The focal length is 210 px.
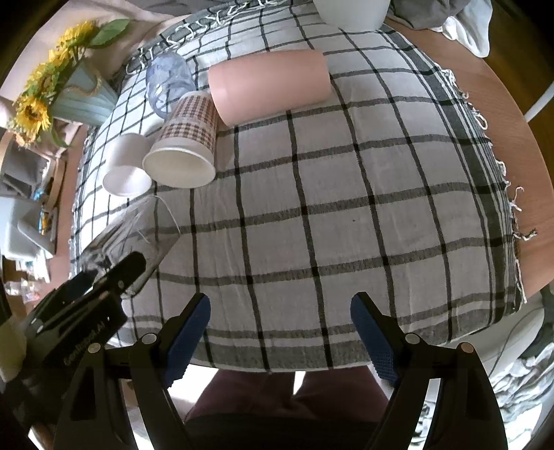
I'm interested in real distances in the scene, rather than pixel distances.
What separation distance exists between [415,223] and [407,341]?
12.6 centimetres

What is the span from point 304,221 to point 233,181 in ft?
0.268

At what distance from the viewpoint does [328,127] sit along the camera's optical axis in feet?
0.613

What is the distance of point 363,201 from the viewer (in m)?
0.172

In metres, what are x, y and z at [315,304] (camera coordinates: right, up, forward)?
(0.030, -0.056, 0.172)

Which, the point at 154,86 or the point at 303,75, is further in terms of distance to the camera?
the point at 154,86

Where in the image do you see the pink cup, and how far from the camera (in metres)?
(270, 88), 0.154 metres

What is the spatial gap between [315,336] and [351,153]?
0.168m

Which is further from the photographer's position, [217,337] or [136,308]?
[136,308]

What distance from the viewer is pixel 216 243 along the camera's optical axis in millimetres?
200

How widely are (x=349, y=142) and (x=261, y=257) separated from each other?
0.136 metres

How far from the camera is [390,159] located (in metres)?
0.169

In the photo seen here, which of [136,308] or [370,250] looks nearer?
[370,250]

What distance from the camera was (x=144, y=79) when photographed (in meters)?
0.294

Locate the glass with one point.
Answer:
[139,235]

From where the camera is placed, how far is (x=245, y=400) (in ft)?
0.859

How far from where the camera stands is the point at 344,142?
181mm

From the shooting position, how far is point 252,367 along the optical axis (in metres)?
0.178

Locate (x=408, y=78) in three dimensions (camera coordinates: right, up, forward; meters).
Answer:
(0.157, 0.194, 0.169)
